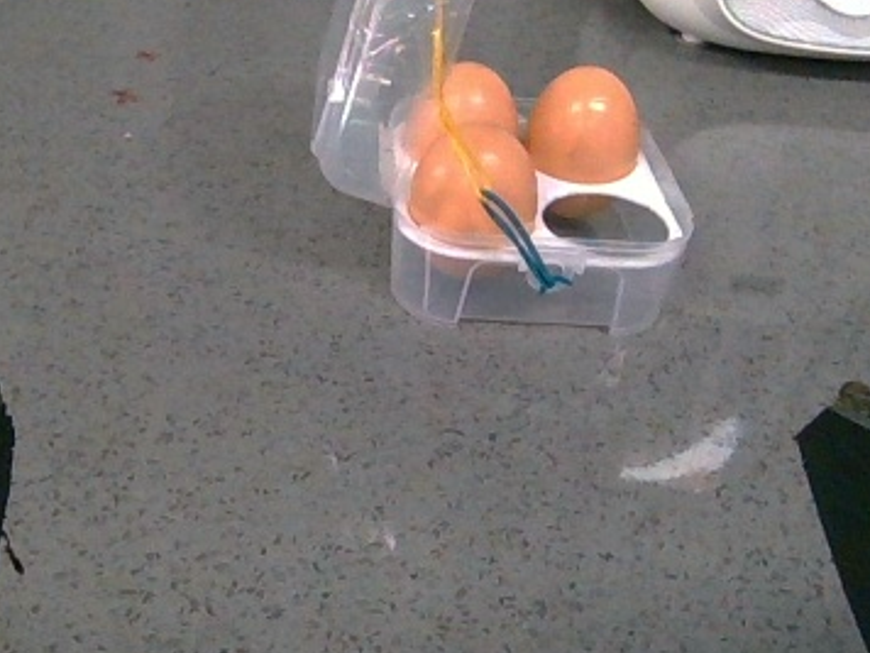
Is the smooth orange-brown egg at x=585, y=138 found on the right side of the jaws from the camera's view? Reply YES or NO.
YES
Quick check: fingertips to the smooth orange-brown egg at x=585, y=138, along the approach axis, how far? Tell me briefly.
Roughly 23.7 cm ahead of the tips.
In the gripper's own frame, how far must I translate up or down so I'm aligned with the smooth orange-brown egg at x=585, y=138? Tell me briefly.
It's 8.2 cm down in the gripper's frame.
